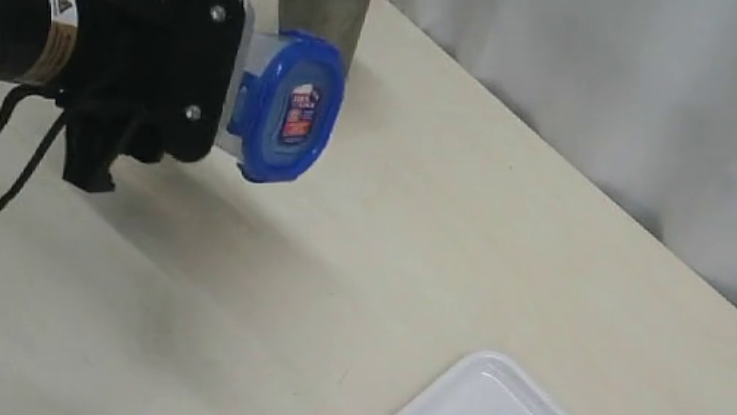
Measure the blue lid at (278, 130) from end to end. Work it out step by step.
Physical size ~ 8.7 cm
Edges: (261, 183), (310, 35)
Size in the image = sqrt((310 - 261)**2 + (183 - 35)**2) = 156 px
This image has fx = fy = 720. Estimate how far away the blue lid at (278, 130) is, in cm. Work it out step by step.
Distance = focal length * physical size / size in the image = 720 * 8.7 / 156 = 40.2 cm
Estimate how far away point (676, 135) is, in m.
0.659
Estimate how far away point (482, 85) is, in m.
0.786
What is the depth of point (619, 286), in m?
0.684
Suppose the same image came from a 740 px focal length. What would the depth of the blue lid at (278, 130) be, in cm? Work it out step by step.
Distance = focal length * physical size / size in the image = 740 * 8.7 / 156 = 41.3 cm
